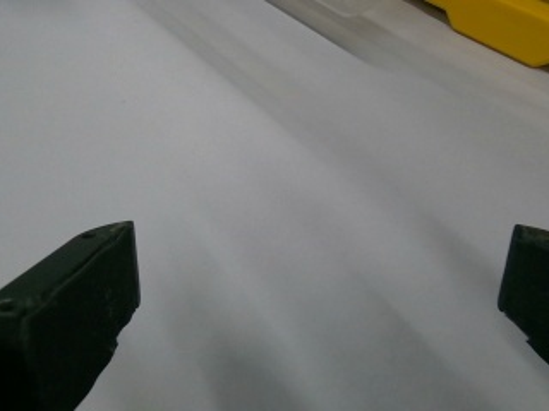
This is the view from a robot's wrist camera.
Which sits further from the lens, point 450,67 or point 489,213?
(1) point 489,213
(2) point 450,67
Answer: (2) point 450,67
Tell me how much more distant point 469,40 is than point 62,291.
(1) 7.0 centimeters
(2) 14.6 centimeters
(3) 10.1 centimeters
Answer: (2) 14.6 centimeters
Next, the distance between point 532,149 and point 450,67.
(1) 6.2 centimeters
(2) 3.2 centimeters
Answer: (1) 6.2 centimeters
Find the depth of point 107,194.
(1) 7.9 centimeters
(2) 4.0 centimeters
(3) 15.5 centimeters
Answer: (3) 15.5 centimeters
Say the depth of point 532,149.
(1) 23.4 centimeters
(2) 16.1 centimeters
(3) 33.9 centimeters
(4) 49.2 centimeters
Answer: (2) 16.1 centimeters
